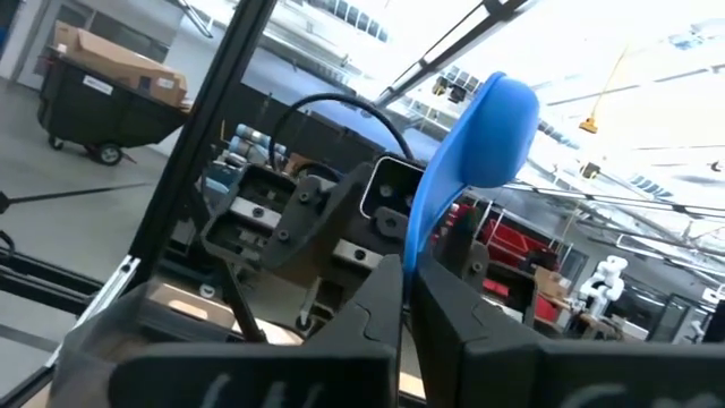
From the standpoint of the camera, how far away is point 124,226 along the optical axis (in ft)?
9.86

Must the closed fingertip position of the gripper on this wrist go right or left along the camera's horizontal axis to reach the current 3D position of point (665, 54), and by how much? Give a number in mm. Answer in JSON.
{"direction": "right", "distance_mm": 2295}

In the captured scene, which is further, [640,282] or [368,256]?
[640,282]

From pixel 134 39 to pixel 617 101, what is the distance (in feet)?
17.89

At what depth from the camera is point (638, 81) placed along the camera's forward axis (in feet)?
10.42

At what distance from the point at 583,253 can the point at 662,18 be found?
300.9 centimetres

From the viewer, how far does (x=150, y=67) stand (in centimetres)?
403.8

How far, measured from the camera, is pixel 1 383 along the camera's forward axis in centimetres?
36.6

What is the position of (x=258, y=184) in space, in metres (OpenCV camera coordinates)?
(-0.061, -0.013, 0.214)

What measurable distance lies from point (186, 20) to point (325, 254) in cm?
545.0

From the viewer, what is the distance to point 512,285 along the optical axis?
0.705 ft

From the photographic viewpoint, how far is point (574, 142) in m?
4.56

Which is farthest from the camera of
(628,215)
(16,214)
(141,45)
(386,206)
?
(628,215)

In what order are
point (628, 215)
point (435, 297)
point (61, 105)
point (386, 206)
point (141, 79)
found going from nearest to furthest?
point (435, 297) → point (386, 206) → point (61, 105) → point (141, 79) → point (628, 215)

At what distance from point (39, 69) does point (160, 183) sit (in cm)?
528.6

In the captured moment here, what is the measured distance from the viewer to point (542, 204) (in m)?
4.79

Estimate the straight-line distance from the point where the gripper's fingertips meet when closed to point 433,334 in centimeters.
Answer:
3.7

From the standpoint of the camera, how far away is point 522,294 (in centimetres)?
21.0

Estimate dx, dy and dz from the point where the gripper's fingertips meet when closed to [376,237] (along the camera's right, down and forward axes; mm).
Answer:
(-3, 0, 101)

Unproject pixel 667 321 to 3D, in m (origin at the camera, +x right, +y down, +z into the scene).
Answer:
(3.786, 1.440, 4.507)

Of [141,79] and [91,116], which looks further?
[141,79]

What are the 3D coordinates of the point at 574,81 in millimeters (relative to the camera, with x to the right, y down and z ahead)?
(2090, -1235, 3593)

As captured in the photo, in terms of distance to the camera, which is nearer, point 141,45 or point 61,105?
point 61,105

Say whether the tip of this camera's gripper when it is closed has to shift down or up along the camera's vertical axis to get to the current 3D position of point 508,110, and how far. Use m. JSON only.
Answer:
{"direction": "up", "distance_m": 0.047}

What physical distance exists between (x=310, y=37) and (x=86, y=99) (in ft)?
8.38

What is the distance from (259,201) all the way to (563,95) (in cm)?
450.8

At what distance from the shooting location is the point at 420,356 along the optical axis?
8.4cm
